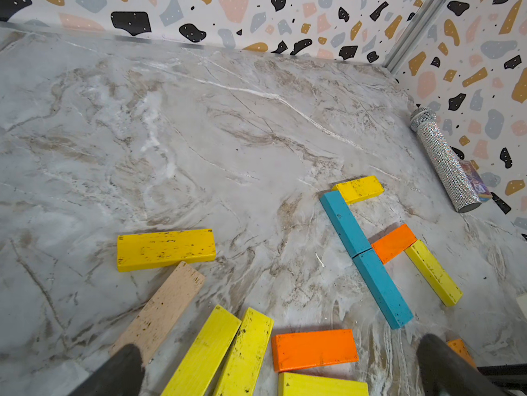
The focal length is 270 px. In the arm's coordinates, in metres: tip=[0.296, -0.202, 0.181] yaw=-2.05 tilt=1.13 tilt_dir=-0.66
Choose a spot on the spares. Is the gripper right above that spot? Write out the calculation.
Spares: pixel (216, 368)
Going straight down, the gripper lands at: (200, 386)
Gap right in the image ≈ 0.011 m
Gap up in the image ≈ 0.013 m
Image right, in the arm's axes = (cos(yaw), sin(yaw)) = (cos(-2.05), sin(-2.05)) = (-0.461, -0.887)
Image up, in the arm's axes = (-sin(yaw), cos(yaw)) = (0.887, -0.461)
Move = gap right × image right + gap up × image up = 0.011 × (-0.461, -0.887) + 0.013 × (0.887, -0.461) = (0.006, -0.016) m
New position = tip + move = (0.296, -0.202) + (0.006, -0.016) = (0.302, -0.218) m
Distance to move = √(0.006² + (-0.016)²) = 0.017 m
Lined up (within 0.02 m)? 0.017 < 0.02, so yes
